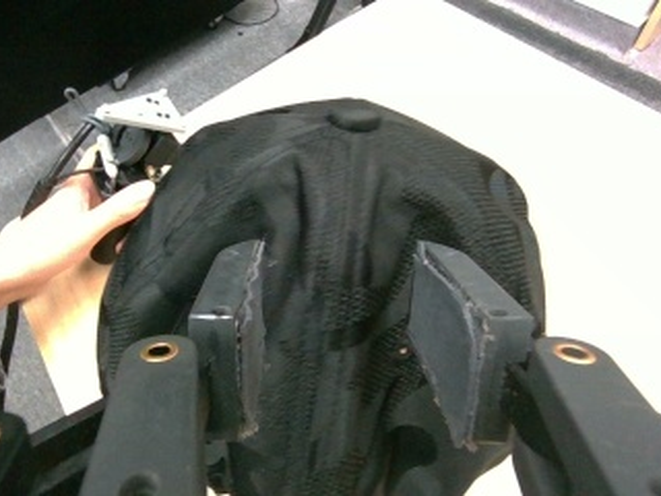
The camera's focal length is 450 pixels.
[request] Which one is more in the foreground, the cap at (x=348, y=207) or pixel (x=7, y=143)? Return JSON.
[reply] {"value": "cap at (x=348, y=207)"}
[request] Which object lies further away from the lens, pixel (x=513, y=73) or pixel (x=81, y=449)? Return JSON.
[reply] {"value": "pixel (x=513, y=73)"}
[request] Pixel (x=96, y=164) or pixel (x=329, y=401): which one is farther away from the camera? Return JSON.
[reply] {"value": "pixel (x=96, y=164)"}
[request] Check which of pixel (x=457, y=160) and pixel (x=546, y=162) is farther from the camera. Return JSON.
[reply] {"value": "pixel (x=546, y=162)"}
